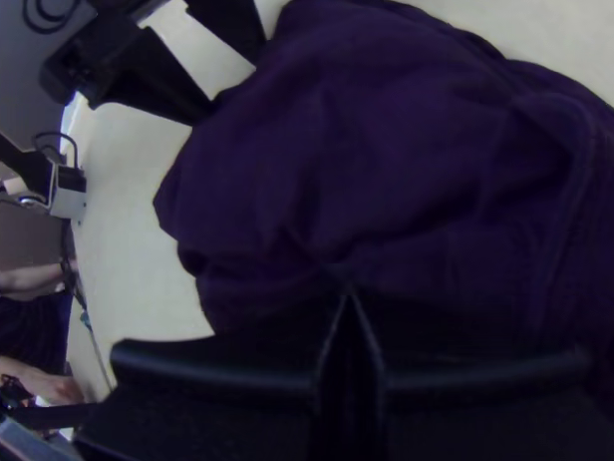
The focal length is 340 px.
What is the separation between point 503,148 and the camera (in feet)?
0.347

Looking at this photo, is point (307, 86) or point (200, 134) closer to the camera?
point (307, 86)

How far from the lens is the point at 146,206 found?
12.21 inches

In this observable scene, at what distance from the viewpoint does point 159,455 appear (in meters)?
0.031

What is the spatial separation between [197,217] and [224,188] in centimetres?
2.2

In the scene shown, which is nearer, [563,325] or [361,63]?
[563,325]

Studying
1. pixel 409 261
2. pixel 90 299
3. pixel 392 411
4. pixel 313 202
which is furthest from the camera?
pixel 90 299

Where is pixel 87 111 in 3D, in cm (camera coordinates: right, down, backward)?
(-45.7, -22.7, -56.3)

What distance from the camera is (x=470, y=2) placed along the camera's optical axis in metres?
0.132

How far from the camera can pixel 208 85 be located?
0.863 feet

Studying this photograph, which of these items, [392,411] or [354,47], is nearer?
[392,411]

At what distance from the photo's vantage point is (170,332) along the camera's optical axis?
0.879ft

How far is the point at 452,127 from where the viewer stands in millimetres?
115

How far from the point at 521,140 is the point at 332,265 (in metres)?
0.088

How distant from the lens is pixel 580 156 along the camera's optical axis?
8.3 cm

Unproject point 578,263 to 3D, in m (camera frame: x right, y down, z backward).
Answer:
(0.087, 0.013, -0.086)

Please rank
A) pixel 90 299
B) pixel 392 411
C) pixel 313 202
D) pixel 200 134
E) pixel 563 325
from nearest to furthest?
pixel 392 411
pixel 563 325
pixel 313 202
pixel 200 134
pixel 90 299

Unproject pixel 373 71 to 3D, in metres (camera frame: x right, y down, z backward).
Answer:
(0.027, -0.068, -0.134)

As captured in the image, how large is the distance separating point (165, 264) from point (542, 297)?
10.64 inches

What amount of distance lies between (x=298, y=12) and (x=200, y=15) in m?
0.072

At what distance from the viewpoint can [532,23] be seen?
11.3 centimetres

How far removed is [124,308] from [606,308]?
0.400m

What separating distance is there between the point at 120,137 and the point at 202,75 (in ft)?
0.630
